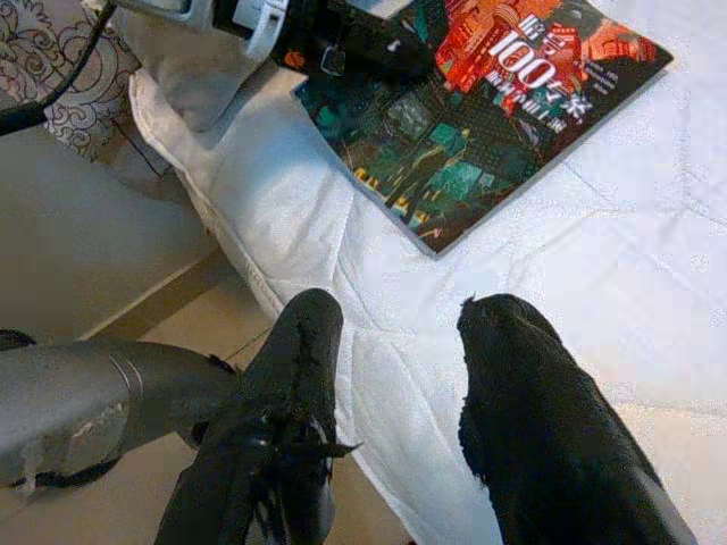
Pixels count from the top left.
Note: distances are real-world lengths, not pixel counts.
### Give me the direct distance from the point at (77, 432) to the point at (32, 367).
Roughly 5.6 cm

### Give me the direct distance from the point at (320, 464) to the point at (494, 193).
Roughly 21.4 cm

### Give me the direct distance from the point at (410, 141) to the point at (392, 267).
Roughly 8.3 cm

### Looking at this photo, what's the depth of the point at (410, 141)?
Roughly 28.0 cm

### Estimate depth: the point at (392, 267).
Roughly 25.3 cm

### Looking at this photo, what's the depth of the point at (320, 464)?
Roughly 6.8 cm

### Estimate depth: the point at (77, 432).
Roughly 32.1 cm

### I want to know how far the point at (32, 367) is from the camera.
Roughly 32.3 cm

